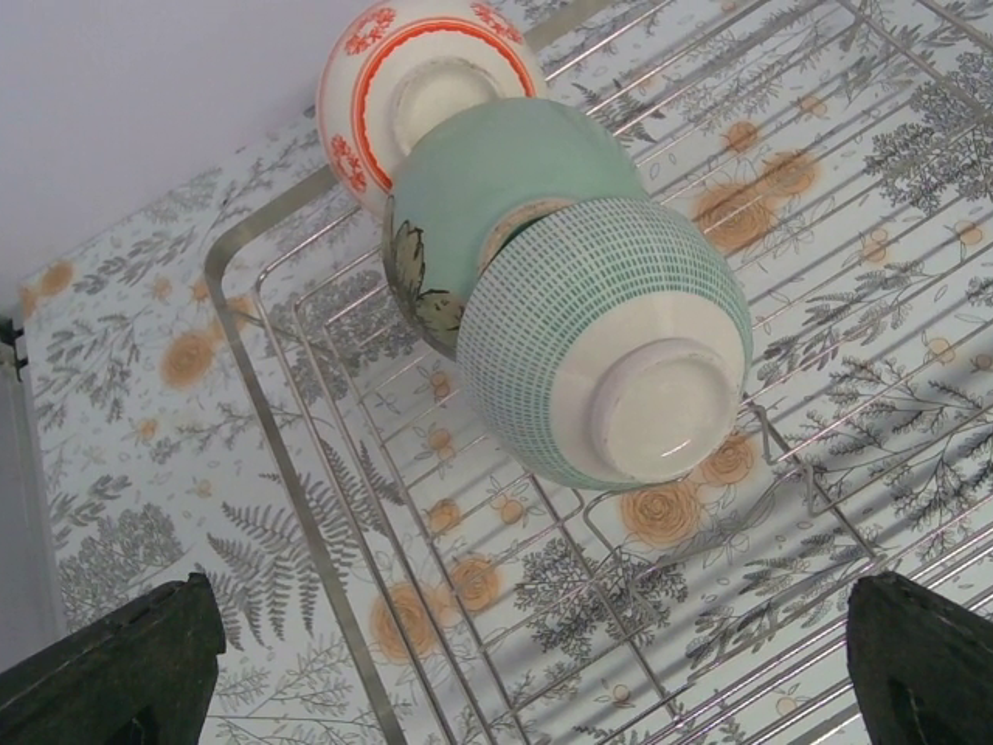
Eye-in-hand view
How far is the white bowl near (433, 58) from my fingertips? 249mm
Can you see if the rack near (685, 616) is left of the fingertips? no
Q: Based on the wrist camera image, which vertical direction must the end effector shift to point directly at the rack? down
What advance is still needed to bring the fingertips level with the rack? 171mm
